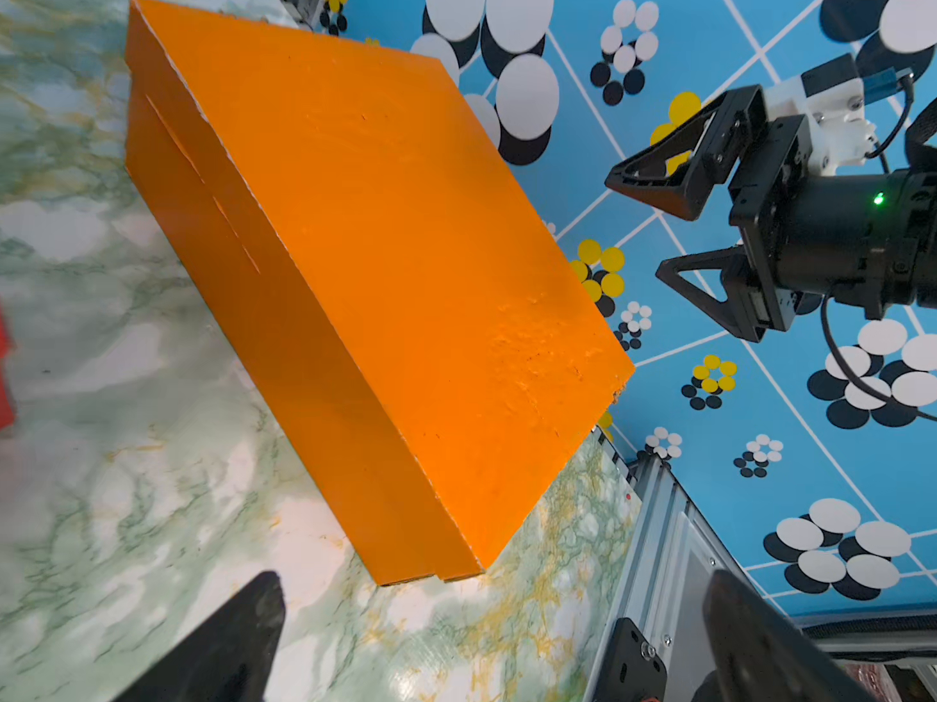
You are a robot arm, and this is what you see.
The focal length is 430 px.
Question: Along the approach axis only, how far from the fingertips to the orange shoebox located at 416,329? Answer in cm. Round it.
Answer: About 18 centimeters, forward only.

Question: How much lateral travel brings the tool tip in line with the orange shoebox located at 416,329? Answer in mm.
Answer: Looks like 42 millimeters left.

